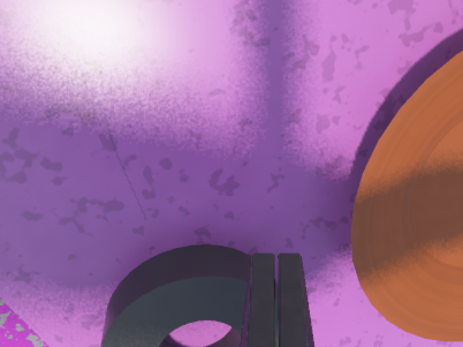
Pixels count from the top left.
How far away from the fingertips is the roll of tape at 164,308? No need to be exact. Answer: about 4cm
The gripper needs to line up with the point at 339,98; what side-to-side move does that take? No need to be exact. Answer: right by 2cm
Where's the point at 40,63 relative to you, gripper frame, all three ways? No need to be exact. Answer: left by 7cm; up by 6cm; forward by 3cm
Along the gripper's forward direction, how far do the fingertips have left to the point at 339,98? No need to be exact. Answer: about 5cm
